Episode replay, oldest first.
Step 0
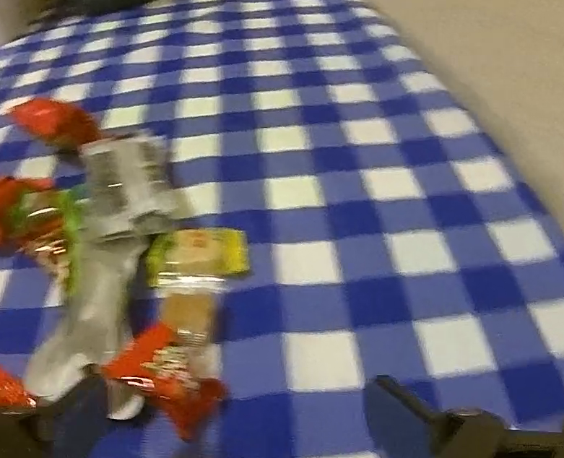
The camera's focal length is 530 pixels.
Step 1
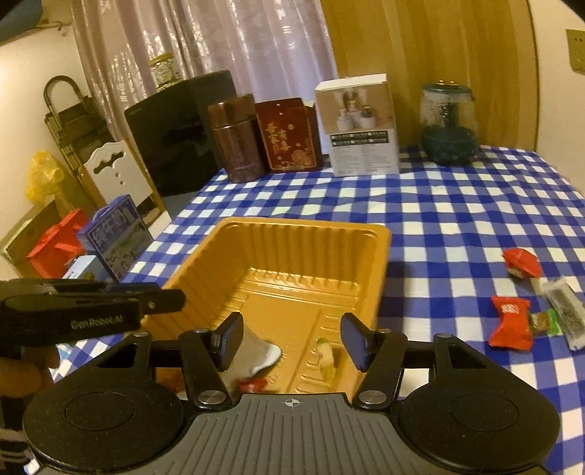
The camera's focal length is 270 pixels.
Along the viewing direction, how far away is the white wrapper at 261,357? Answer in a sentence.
It's roughly 24.9 centimeters from the lens.

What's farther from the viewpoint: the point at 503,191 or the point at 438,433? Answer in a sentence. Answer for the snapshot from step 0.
That's the point at 503,191.

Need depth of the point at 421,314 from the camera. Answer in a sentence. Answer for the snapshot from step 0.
The camera is 22.4 centimeters from the point at 421,314.

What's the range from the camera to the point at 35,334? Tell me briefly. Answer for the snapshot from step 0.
Somewhere near 22.3 centimeters.

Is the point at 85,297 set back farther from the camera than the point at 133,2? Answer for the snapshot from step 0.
nope

